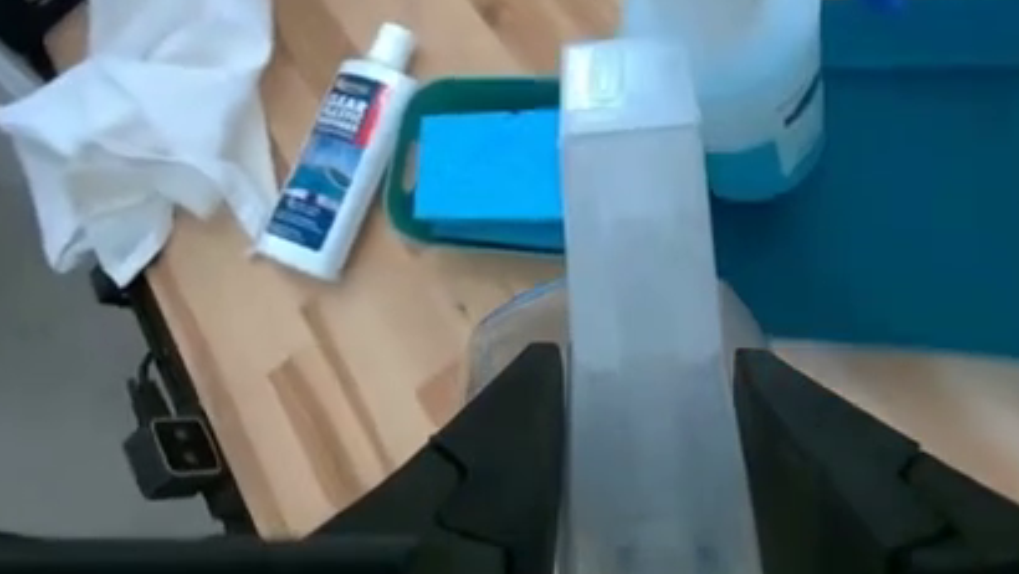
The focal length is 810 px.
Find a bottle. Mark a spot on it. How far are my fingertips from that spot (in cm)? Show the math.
Where the fingertips would meet: at (654, 380), depth ≈ 10.9 cm
Bottle: at (334, 180), depth ≈ 53.7 cm
Forward = object depth − fingertip depth = 53.7 − 10.9 = 42.8 cm
Right of the fingertips ≈ -17.1 cm
Down from the fingertips ≈ -6.0 cm
Total distance = √(forward² + right² + down²) = √(42.8² + (-17.1)² + (-6.0)²) = 46.5 cm
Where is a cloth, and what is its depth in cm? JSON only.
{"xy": [140, 137], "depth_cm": 55.7}
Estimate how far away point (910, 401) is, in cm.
43.3
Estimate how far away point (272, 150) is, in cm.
60.2
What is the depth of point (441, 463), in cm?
7.1
